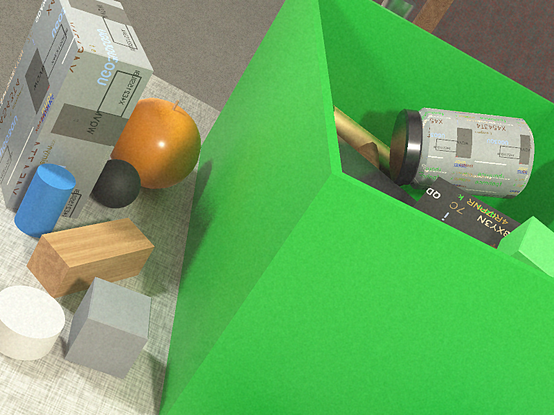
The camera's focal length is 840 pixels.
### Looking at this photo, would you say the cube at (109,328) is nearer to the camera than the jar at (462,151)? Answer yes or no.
Yes

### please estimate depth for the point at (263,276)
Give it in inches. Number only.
19

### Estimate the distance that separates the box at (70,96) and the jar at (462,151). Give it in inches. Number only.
13

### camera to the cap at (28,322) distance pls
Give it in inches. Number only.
21

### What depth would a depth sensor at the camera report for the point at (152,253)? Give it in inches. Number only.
27

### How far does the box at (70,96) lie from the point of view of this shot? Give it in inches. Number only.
24

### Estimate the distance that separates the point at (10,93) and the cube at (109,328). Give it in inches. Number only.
10

